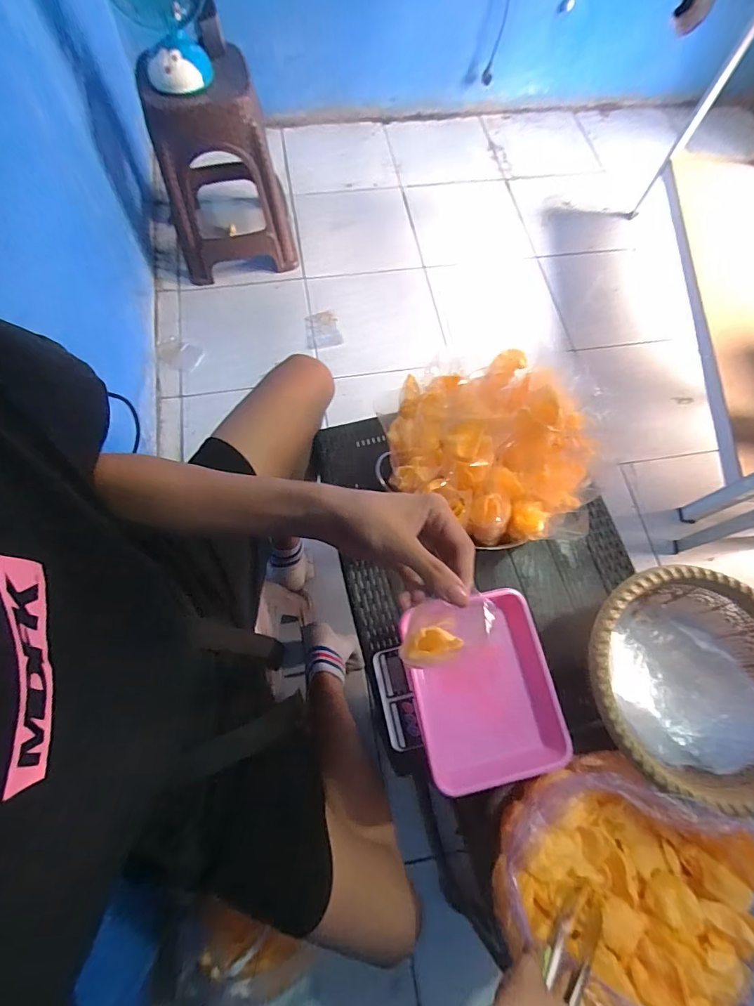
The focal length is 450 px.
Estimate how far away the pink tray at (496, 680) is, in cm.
61.3
